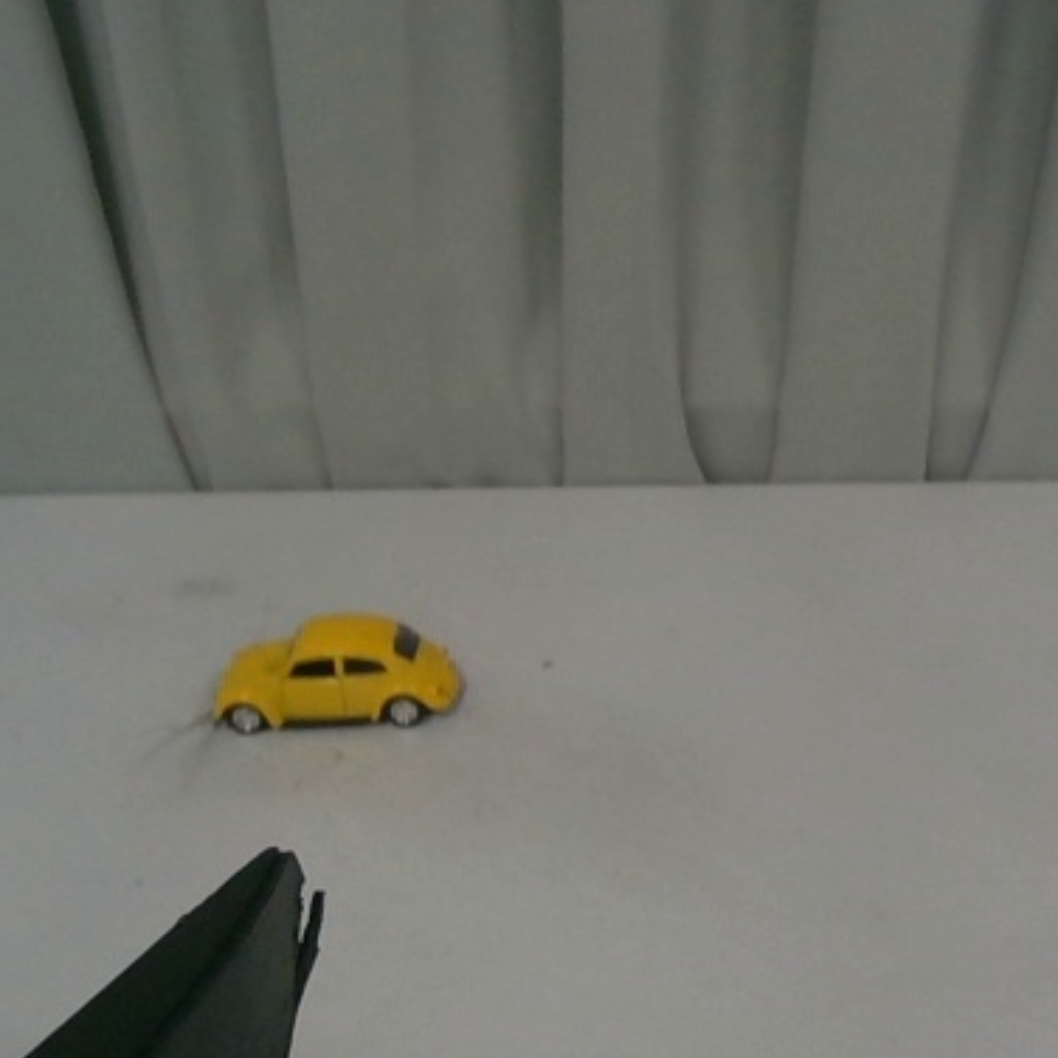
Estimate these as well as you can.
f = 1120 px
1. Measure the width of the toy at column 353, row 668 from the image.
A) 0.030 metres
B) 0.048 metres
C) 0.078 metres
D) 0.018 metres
B)
